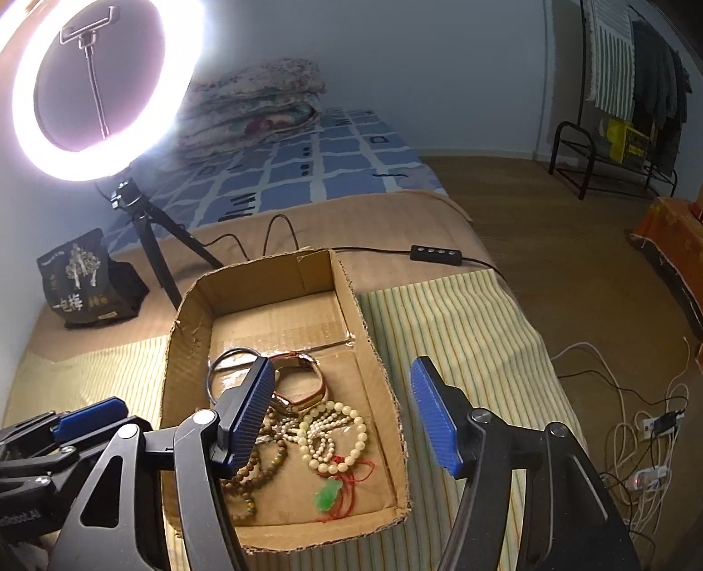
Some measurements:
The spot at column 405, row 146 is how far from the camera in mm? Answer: 748 mm
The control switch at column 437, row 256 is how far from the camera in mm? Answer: 349 mm
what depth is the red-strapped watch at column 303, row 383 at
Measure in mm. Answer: 247 mm
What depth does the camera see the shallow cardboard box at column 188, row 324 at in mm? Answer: 253 mm
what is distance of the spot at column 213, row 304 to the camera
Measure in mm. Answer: 299 mm
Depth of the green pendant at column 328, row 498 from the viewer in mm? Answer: 166 mm
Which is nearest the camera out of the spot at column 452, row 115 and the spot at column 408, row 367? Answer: The spot at column 408, row 367
